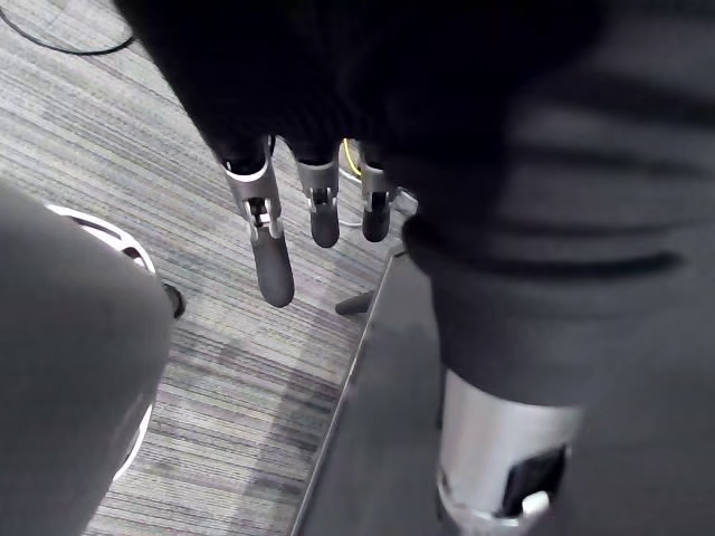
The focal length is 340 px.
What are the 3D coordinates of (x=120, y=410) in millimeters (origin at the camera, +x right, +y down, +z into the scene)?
(-115, 62, 156)

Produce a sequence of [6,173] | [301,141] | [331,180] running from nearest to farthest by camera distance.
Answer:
[301,141] → [331,180] → [6,173]

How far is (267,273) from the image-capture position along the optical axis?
153mm

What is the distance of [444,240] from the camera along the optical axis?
6.2 cm

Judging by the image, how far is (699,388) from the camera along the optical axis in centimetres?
12.3

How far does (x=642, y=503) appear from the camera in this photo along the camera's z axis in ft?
0.408

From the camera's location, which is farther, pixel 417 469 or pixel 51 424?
pixel 417 469

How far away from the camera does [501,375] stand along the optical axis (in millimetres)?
66

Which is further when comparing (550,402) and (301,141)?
(301,141)

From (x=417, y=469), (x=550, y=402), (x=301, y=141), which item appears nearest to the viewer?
(x=550, y=402)

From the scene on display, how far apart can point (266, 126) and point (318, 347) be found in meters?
0.560

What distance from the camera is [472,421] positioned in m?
0.073

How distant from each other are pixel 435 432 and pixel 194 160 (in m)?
0.555

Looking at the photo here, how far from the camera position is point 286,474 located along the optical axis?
579mm

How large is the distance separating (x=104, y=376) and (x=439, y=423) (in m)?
0.202

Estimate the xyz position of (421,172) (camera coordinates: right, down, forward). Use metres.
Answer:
(0.010, -0.019, 0.061)

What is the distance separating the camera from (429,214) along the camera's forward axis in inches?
2.53

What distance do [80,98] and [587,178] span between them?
70.0cm

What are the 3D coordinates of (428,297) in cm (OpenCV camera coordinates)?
(6.0, 1.9, 33.0)

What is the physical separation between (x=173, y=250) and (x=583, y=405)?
0.591 metres

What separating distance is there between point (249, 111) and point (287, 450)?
0.614 m

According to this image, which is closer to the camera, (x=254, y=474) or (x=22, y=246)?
(x=22, y=246)

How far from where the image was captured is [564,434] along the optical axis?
0.073 metres
